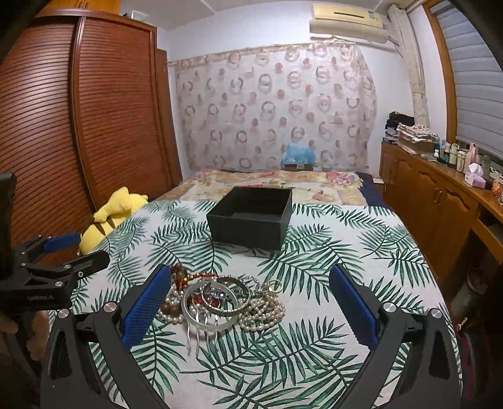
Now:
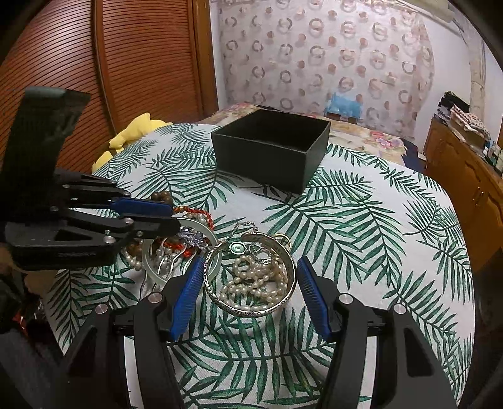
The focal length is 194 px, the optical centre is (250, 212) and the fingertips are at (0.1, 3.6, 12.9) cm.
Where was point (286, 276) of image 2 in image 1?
[278, 302]
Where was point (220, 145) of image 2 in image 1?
[213, 224]
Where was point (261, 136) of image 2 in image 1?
[239, 209]
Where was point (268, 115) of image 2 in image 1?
[240, 191]
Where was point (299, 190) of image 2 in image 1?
[278, 247]
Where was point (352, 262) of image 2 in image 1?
[326, 285]
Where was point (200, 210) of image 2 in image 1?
[211, 274]
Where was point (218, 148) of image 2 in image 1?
[212, 226]
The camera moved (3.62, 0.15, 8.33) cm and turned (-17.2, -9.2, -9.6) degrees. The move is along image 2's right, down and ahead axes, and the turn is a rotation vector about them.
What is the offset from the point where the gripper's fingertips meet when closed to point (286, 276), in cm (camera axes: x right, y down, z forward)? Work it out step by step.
In image 1: (278, 302)
Lens distortion: too large to triangulate
Depth by eye: about 14.4 cm
Right of the camera: about 2.8 cm
Down from the camera: about 5.0 cm
From the fingertips = (right, down, depth) - fingertips = (2.8, 5.0, 14.4) - (0.1, 3.6, 12.9) = (2.7, 1.4, 1.5) cm
Is that point where the fingertips would close? maybe
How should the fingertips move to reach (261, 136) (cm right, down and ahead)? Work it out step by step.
In image 1: (239, 209)
Lens distortion: too large to triangulate
Depth by eye: about 32.6 cm
Right of the camera: about 2.0 cm
Down from the camera: about -13.4 cm
From the fingertips = (right, down, depth) - fingertips = (2.0, -13.4, 32.6) - (0.1, 3.6, 12.9) = (1.9, -17.0, 19.7) cm
Is that point where the fingertips would close? no
